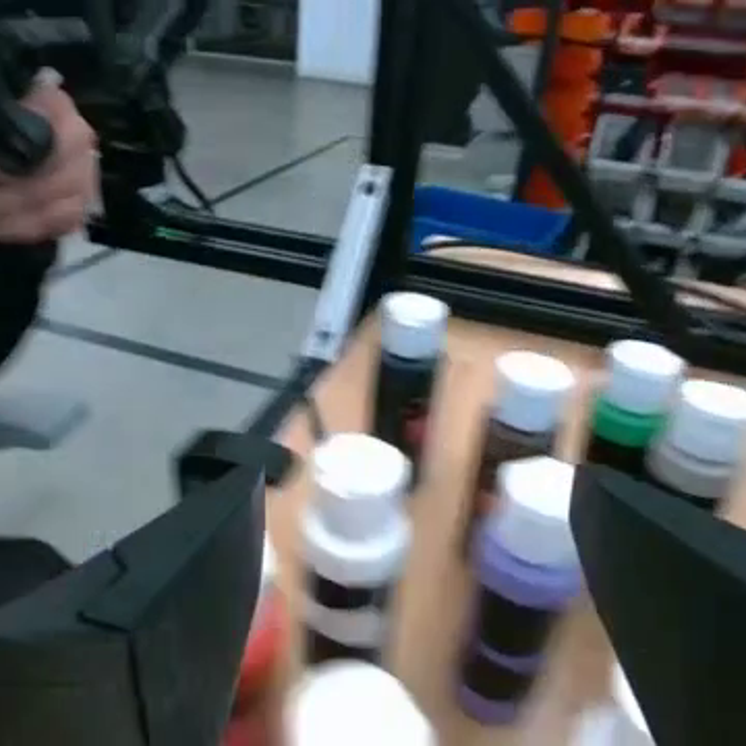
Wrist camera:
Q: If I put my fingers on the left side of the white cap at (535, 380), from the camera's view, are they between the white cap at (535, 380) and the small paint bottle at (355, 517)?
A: yes
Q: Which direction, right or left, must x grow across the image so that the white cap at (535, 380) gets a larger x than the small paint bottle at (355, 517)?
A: right
